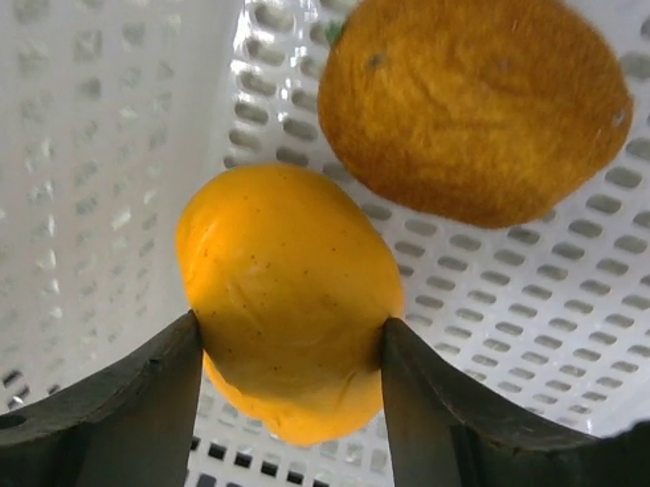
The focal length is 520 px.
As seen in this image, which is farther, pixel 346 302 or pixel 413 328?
pixel 413 328

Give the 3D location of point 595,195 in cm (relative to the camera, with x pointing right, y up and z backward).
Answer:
(8.2, 1.5, -16.0)

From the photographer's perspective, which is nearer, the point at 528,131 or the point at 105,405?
the point at 105,405

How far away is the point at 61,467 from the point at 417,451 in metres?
0.06

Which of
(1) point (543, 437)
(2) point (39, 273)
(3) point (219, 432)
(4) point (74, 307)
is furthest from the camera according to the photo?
(3) point (219, 432)

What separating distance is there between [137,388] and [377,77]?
0.08 metres

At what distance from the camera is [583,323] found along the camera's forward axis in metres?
0.19

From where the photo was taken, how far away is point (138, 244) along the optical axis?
16.6cm

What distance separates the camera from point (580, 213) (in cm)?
16.4

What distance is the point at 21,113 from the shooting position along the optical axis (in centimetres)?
9.8

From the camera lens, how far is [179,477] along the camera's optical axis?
0.386ft

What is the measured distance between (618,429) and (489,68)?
0.18 metres

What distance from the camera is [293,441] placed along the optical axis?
165 mm

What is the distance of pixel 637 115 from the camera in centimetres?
14.5

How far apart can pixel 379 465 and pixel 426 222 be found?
0.490ft

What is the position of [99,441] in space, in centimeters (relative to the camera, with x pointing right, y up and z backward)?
(-3.3, -2.9, -7.4)

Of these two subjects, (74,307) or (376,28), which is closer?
(376,28)

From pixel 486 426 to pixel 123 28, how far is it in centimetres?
10.7

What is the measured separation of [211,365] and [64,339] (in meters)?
0.04

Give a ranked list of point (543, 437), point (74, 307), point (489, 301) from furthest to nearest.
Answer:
point (489, 301)
point (74, 307)
point (543, 437)

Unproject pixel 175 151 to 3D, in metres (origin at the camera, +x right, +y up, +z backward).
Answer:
(-0.046, 0.028, -0.159)

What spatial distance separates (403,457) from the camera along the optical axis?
0.361ft

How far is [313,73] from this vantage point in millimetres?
151
